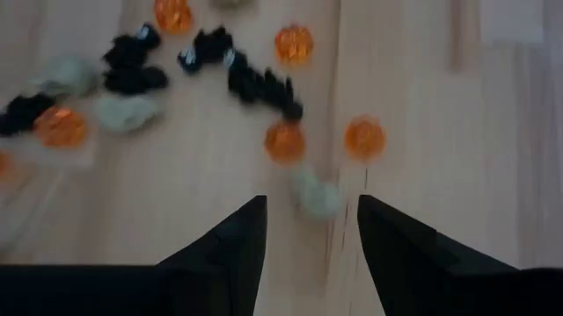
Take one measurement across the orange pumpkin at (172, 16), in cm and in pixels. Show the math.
Actual size ~ 2.1 cm
Endpoints: (156, 16), (192, 16)
Apparent size = 192 - 156 = 36 px
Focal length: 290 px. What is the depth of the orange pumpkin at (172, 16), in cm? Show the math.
Depth = focal length * actual size / apparent size = 290 * 2.1 / 36 = 16.9 cm
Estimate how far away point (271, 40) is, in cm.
17.8
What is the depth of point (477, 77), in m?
0.179
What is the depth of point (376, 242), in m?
0.089
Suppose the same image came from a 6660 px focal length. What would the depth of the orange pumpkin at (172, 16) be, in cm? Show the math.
Depth = focal length * actual size / apparent size = 6660 * 2.1 / 36 = 388.5 cm
